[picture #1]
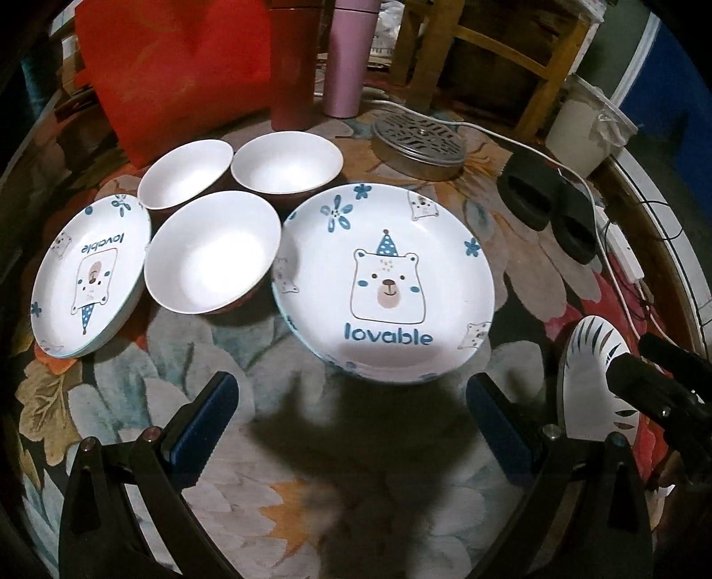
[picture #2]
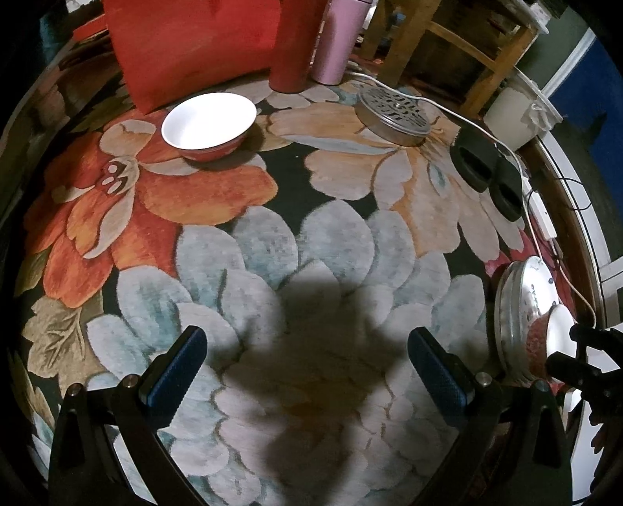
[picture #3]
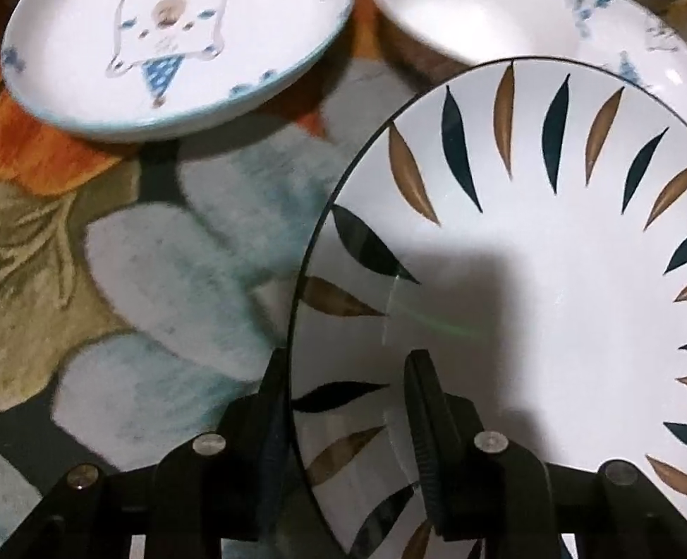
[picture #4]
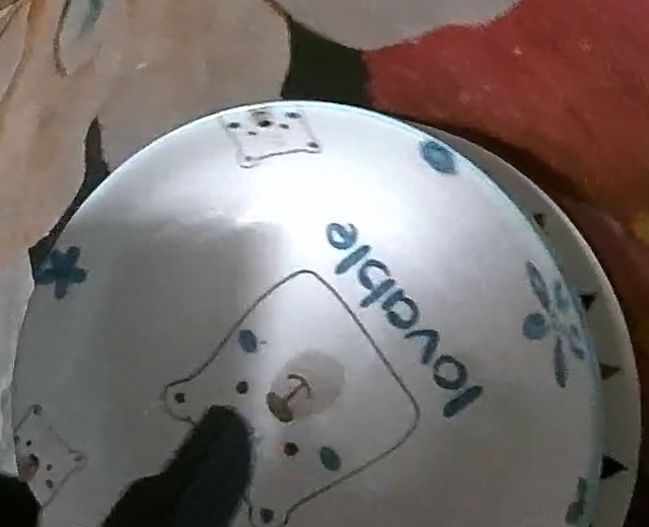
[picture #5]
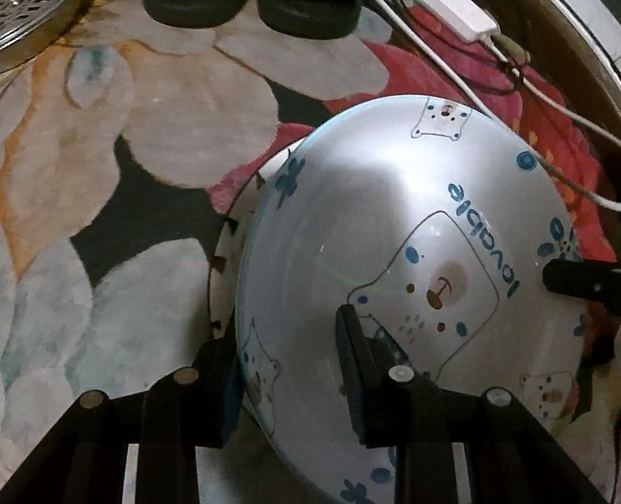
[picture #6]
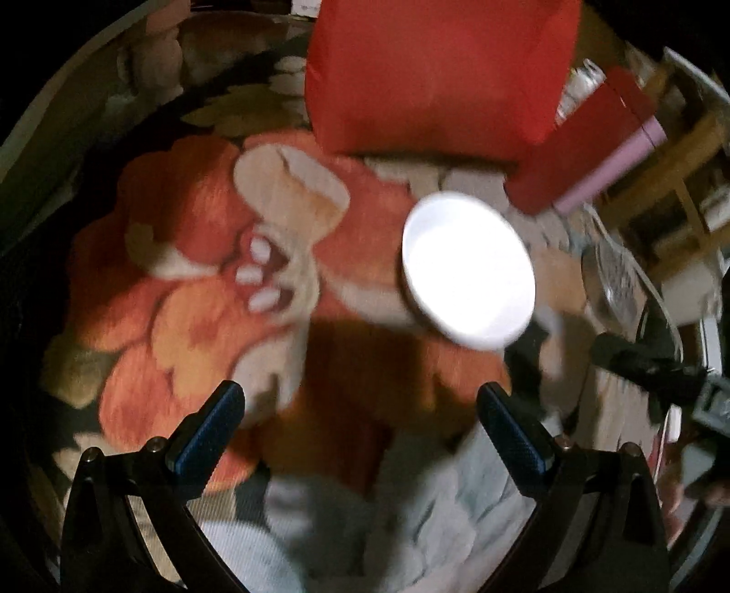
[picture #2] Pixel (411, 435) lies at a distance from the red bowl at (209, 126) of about 41.9 cm.
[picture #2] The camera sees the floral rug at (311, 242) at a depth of 24.3 cm.
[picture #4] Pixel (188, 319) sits 20.7 cm from the camera.
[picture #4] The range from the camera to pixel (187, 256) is 20.7 cm.
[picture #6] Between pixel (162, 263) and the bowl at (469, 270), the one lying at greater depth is the bowl at (469, 270).
